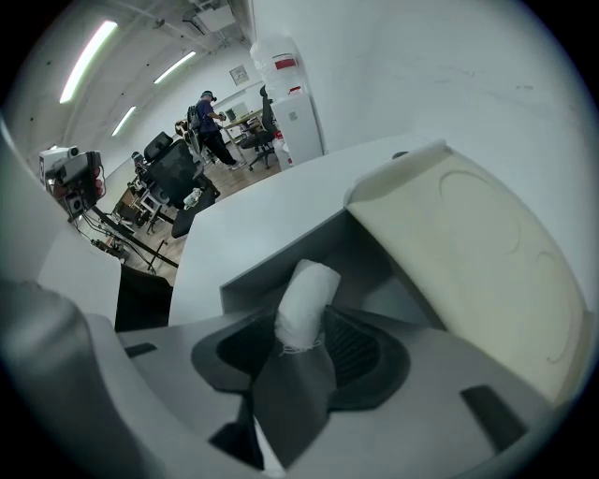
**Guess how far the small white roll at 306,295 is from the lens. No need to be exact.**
approx. 4 inches

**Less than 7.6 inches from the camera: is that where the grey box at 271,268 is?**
yep

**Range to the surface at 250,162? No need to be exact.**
approx. 86 inches

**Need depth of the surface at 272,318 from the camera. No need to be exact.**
approx. 4 inches

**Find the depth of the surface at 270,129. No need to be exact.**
approx. 62 inches

